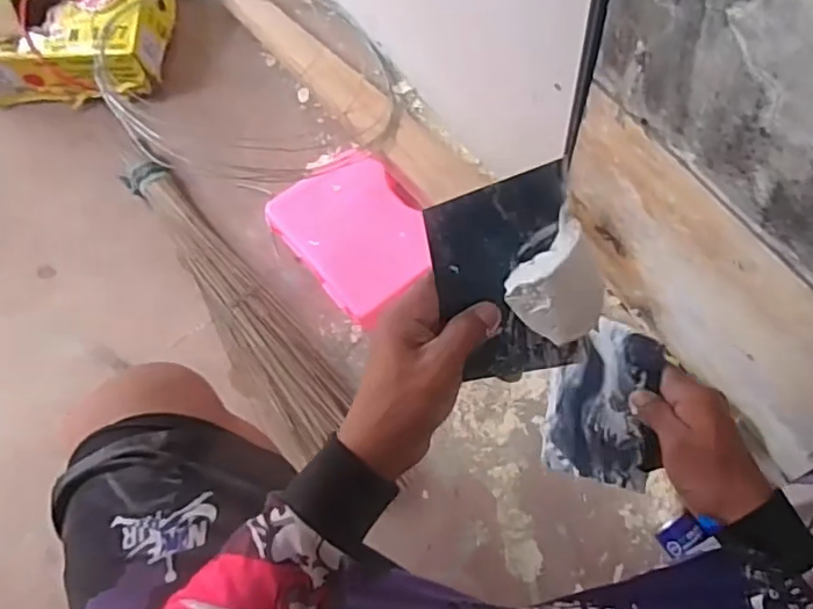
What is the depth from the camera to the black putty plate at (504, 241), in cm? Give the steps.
Edges: (488, 185), (520, 377)
Physical size across the view ≈ 13.0 cm
Size in pixels = sqrt((520 - 488)^2 + (377 - 185)^2) = 195 px
Focal length ≈ 650 px
Distance = focal length * physical size / size in pixels = 650 * 13.0 / 195 = 43.3 cm
